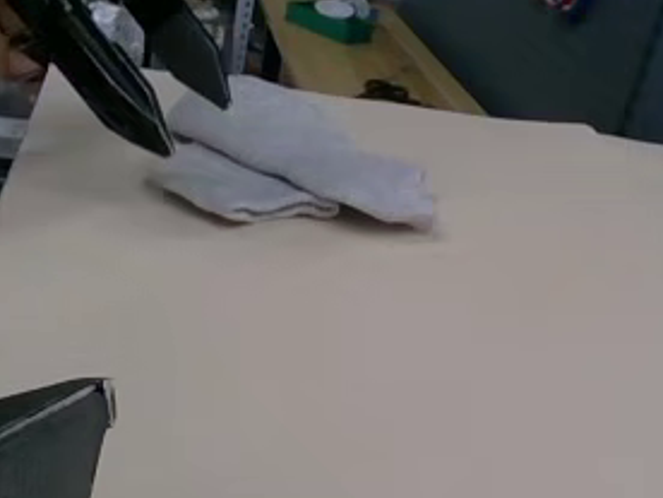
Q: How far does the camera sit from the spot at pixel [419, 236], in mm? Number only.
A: 458
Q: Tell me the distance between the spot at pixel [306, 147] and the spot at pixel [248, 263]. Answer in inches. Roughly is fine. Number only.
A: 6
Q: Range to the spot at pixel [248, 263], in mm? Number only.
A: 400
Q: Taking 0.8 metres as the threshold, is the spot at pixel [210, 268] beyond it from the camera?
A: nope
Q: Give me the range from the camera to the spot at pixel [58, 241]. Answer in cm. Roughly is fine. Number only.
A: 39
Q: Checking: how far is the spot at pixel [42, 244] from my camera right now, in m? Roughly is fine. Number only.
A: 0.38
